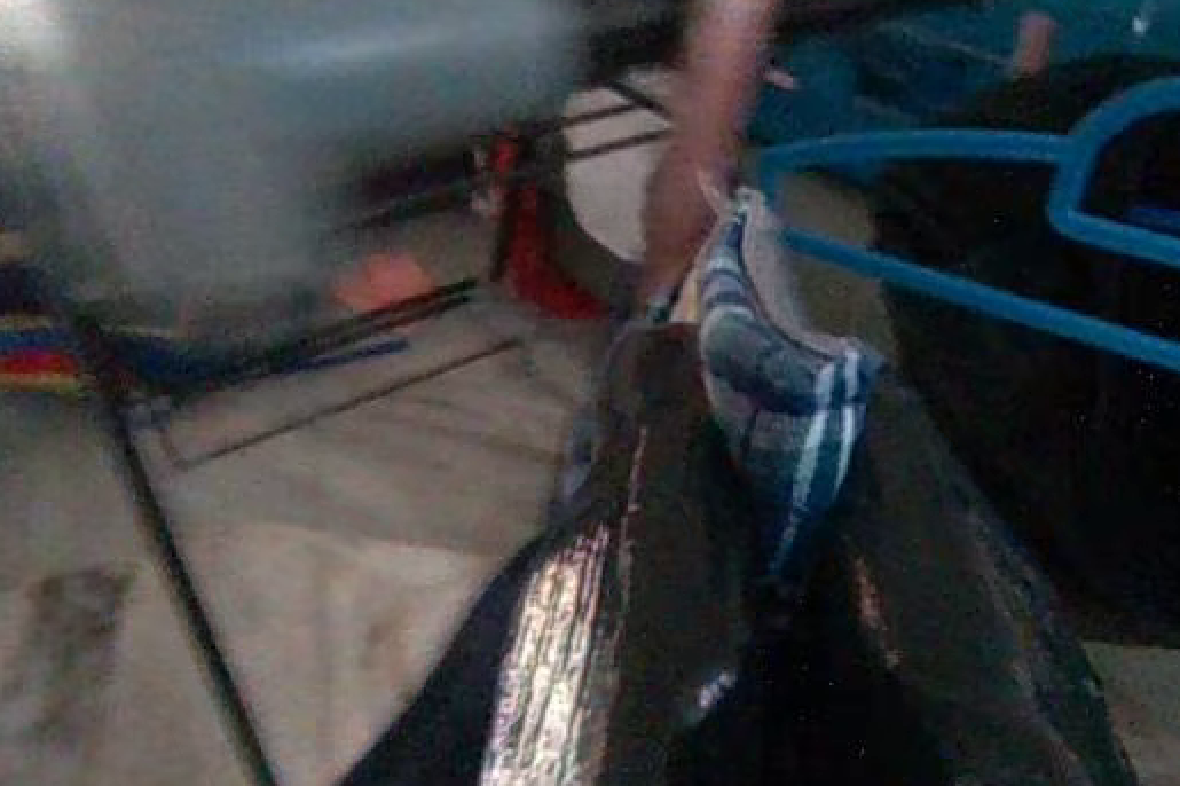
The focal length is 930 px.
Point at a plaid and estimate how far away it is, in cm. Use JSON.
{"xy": [787, 386], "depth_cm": 6.8}
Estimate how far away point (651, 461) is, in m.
0.068
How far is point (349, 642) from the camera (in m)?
0.921
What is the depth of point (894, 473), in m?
0.066
